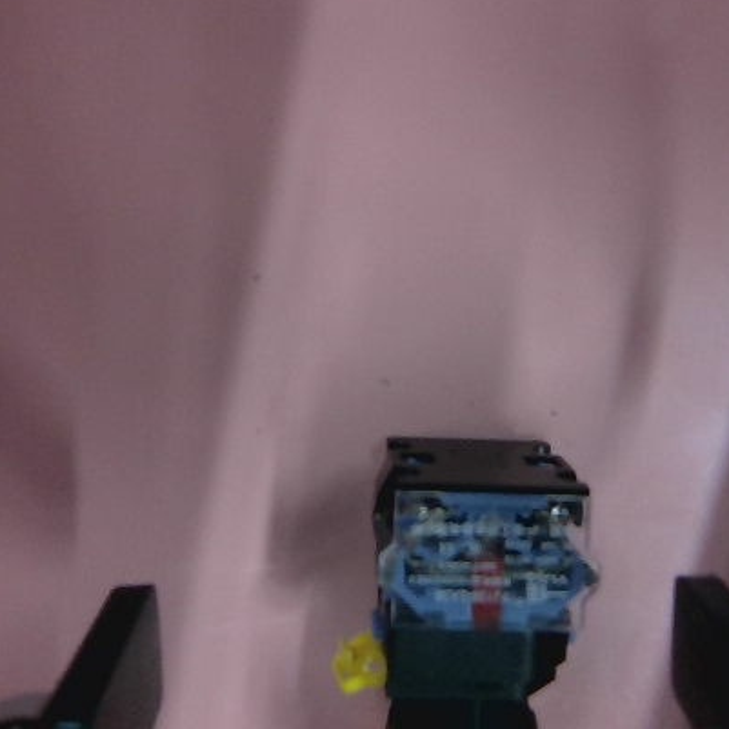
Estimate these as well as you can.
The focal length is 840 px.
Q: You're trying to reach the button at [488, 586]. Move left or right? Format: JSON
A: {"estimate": "right"}
